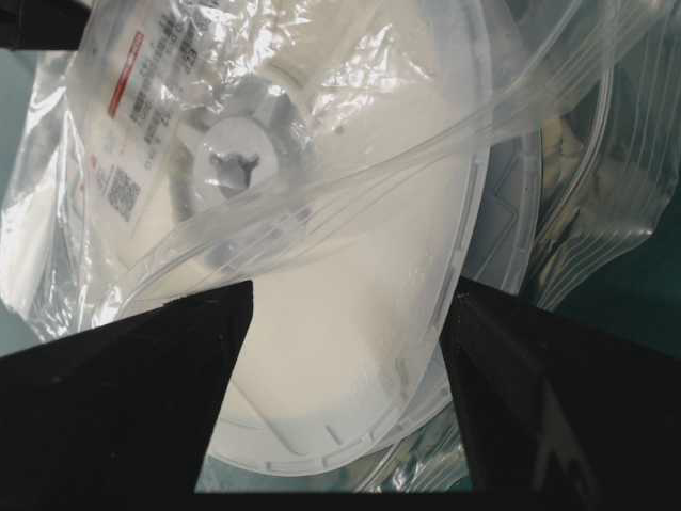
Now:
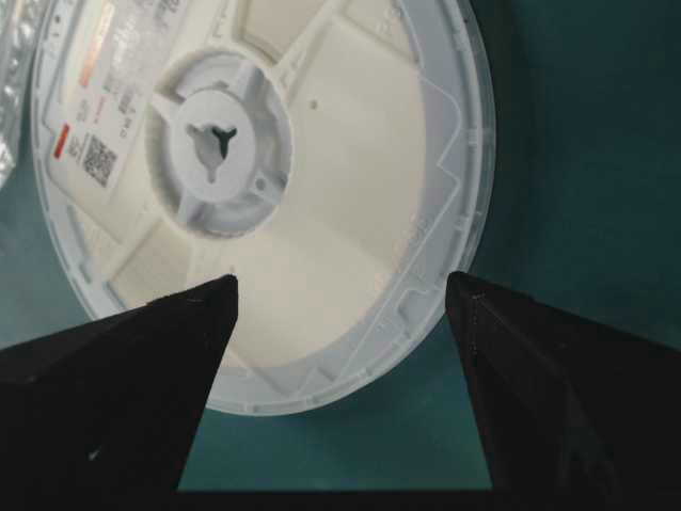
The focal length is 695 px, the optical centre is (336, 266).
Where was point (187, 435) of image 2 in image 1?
on the gripper
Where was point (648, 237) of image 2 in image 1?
out of view
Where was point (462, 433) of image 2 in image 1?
out of view
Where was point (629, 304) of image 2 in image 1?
out of view
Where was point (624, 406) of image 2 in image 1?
on the gripper
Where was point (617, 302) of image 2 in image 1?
out of view
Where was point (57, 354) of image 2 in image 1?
on the gripper
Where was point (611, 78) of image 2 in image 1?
out of view
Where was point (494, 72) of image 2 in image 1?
out of view
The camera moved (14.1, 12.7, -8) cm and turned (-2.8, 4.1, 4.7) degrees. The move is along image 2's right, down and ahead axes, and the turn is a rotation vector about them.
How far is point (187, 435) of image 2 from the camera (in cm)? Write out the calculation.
Same point in image 1: it moves with the camera, so can't triangulate
Estimated depth ≈ 13.5 cm
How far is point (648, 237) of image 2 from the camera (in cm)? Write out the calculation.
Same point in image 1: out of view, so can't triangulate
Estimated depth ≈ 16.9 cm
